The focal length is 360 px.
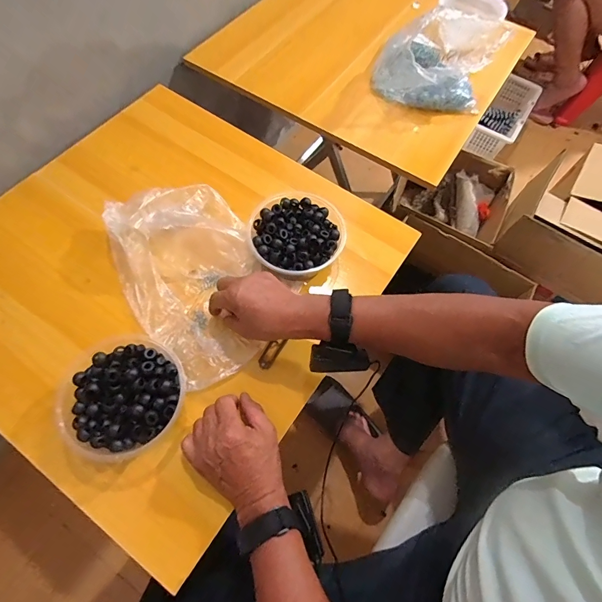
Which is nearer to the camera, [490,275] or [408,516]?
[408,516]

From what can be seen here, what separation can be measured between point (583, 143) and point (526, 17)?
966mm

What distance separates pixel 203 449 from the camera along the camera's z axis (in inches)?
16.20

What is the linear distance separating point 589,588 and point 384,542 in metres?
0.338

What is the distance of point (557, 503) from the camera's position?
31.5cm

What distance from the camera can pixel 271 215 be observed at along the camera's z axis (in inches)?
21.43

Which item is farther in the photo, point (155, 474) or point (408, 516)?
point (408, 516)

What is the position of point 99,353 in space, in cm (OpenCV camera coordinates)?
(-25.3, 6.6, 45.7)

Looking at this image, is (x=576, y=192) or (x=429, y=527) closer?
(x=429, y=527)

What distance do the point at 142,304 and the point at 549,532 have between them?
1.707 ft

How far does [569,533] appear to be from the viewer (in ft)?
0.922

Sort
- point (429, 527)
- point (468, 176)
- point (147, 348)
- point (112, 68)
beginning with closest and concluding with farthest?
point (147, 348) → point (429, 527) → point (112, 68) → point (468, 176)

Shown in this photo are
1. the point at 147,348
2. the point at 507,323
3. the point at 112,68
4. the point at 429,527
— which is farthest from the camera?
the point at 112,68

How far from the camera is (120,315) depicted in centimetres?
52.8

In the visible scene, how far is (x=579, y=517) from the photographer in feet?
0.943

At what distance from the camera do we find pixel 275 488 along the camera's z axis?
0.406 m

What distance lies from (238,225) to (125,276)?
0.607ft

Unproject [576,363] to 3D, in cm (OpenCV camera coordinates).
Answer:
(22.1, 5.0, 29.3)

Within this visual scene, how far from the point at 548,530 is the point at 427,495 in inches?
11.22

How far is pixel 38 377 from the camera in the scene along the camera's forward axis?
0.480 metres

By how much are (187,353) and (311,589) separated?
302 mm

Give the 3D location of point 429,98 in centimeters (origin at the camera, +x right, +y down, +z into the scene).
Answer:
(25.5, -40.0, 71.9)

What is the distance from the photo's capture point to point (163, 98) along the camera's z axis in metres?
0.713
